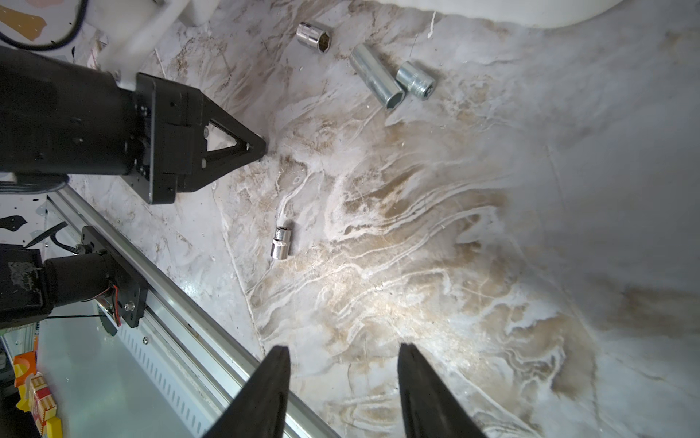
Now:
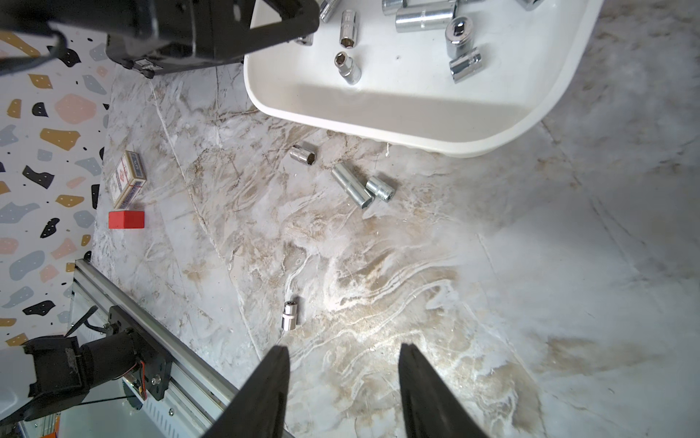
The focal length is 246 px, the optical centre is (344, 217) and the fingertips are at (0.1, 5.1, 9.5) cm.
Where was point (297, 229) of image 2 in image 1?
[298, 139]
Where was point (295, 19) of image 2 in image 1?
out of view
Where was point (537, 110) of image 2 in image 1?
out of view
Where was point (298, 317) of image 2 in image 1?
[291, 246]
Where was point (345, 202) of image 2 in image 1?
[364, 103]
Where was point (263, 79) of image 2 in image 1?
out of view
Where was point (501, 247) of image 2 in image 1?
[578, 164]
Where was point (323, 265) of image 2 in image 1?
[327, 185]
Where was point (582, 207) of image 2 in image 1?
out of view
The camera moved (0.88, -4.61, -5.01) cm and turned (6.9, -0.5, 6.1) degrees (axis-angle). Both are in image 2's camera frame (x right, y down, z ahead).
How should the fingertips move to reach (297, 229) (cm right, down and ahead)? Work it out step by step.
Match in image 1: (298, 139)
Lens distortion: small, but non-square pixels can throw off triangulation
Depth: about 27.9 cm
Right of the camera: about -5.4 cm
Down from the camera: about 1.2 cm
From the fingertips = (right, down, depth) - fingertips = (-5.4, 1.2, 27.9) - (0.1, 5.1, 9.5) = (-5.5, -3.9, 18.4) cm
Would closing now pinch that exact spot? no
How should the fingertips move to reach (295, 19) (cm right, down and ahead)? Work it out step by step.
Match in image 1: out of view, so can't triangulate
Depth: about 14.5 cm
Right of the camera: about -2.9 cm
Down from the camera: about -10.9 cm
From the fingertips = (right, down, depth) - fingertips = (-2.9, -10.9, 14.5) - (0.1, 5.1, 9.5) = (-3.0, -16.0, 5.0) cm
Would closing now pinch that exact spot? no
